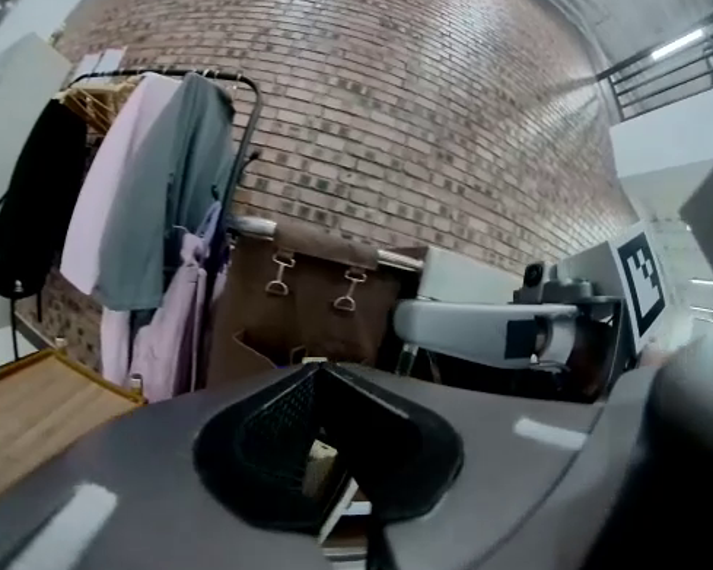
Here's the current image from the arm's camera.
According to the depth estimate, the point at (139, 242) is two hundred sixty-nine millimetres from the camera.
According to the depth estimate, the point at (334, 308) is three hundred thirty-seven millimetres from the camera.
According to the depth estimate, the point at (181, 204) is four hundred ten millimetres from the camera.
